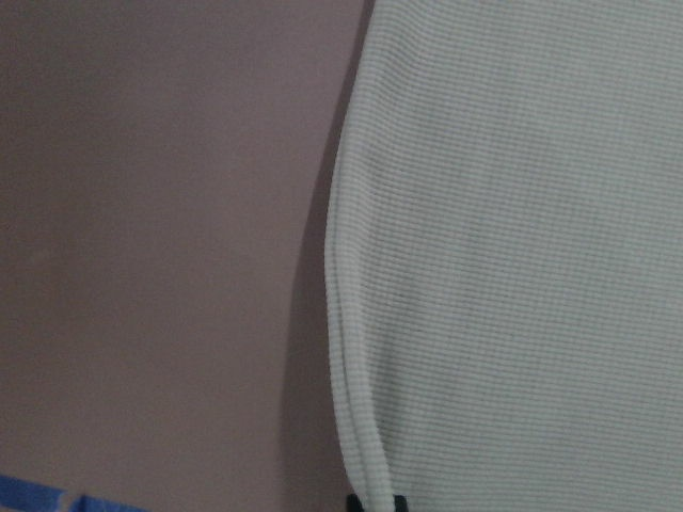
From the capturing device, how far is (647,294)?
164mm

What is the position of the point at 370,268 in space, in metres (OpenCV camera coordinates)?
(0.009, 0.003, 0.162)

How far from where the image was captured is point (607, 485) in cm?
16.4

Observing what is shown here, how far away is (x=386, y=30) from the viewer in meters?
0.16

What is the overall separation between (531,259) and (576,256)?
15mm

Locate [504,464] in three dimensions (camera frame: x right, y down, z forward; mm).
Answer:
(53, 67, 162)

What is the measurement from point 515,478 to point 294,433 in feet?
0.24

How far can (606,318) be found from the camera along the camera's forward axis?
0.538 ft

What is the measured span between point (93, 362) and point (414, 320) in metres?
0.10

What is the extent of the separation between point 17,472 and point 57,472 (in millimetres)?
13

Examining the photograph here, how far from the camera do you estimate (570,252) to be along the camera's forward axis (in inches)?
6.46

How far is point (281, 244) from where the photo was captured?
0.16 m

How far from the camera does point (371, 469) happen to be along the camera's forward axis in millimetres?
141

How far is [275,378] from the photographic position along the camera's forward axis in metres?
0.16

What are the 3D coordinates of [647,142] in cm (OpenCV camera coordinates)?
(10.2, -3.9, 16.5)

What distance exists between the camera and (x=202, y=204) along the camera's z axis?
15.9 cm

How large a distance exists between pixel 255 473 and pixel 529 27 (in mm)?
171
